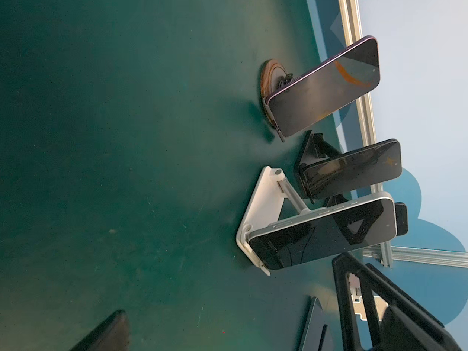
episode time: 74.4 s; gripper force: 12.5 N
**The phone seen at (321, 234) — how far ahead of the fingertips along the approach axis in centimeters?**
About 13.3 centimetres.

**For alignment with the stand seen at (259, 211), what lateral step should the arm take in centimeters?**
0.4 centimetres to the right.

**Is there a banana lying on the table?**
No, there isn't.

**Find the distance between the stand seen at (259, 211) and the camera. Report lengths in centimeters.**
About 28.8 centimetres.

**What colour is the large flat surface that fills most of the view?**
Dark green

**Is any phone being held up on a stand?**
Yes, phones are propped up on stands.

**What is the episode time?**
The episode time is 74.4 s.

